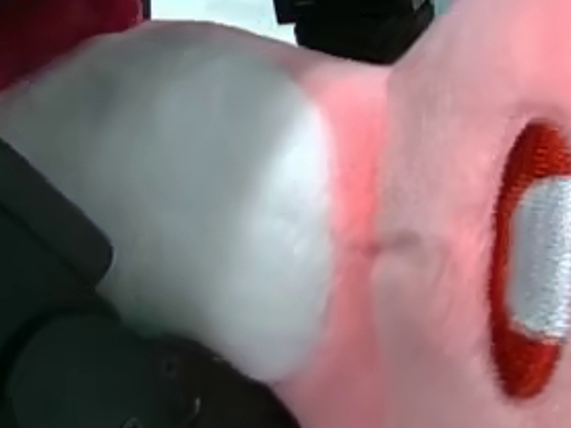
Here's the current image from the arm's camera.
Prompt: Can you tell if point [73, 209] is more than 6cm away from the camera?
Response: yes

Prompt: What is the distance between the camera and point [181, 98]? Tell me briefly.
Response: Around 9.3cm.

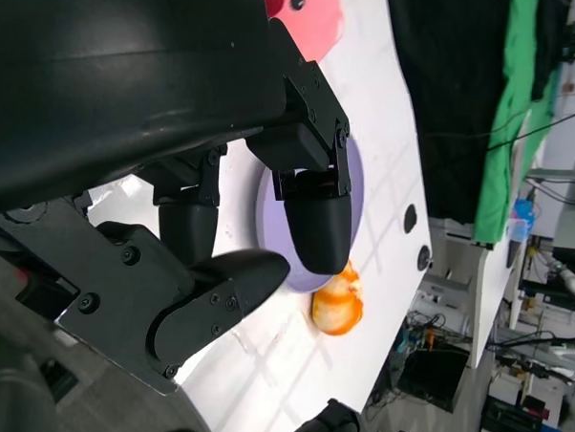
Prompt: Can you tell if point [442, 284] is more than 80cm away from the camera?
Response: yes

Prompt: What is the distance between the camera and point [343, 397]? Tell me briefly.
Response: Around 61.7cm.

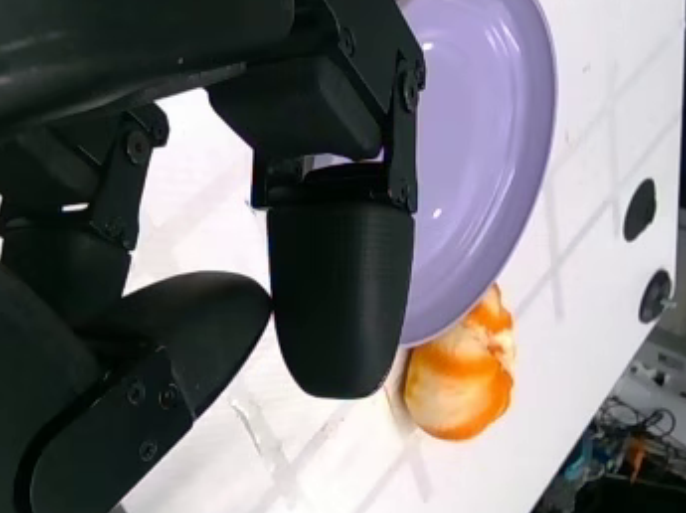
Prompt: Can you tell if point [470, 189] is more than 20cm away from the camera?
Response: yes

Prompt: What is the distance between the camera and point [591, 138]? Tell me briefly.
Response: Around 57.7cm.

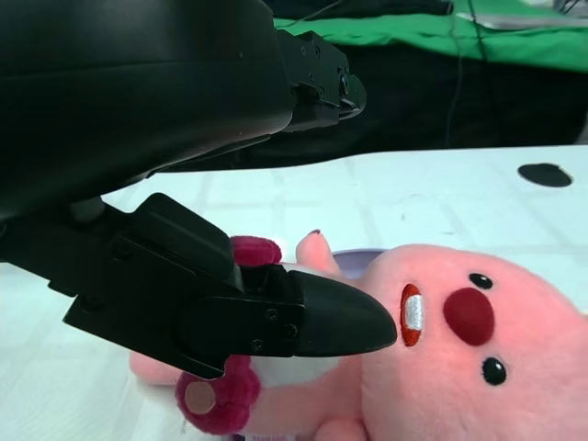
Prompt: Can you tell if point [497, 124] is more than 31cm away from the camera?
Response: yes

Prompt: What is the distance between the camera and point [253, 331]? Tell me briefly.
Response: Around 9.5cm.

